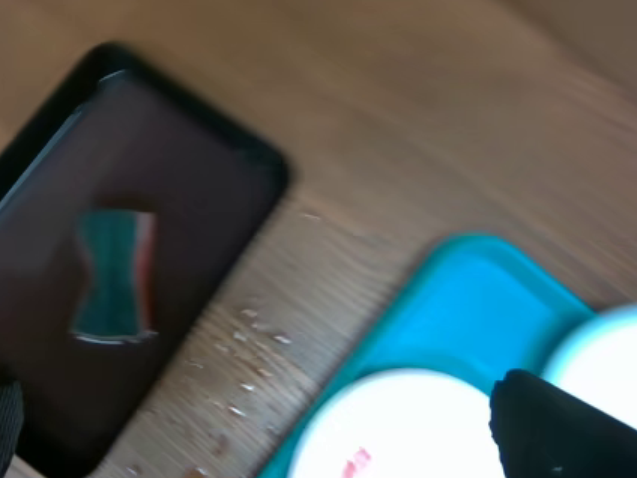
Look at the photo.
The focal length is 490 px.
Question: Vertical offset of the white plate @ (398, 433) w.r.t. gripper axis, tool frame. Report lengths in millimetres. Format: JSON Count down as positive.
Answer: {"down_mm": 232}

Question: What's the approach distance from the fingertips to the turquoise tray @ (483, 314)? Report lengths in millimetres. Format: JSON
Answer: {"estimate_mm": 247}

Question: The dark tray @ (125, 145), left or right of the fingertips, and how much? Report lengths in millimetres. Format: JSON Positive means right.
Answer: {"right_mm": -108}

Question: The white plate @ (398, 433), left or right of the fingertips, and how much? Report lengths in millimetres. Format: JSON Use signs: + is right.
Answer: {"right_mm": 105}

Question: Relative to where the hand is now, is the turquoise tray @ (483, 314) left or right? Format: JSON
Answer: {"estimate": "right"}

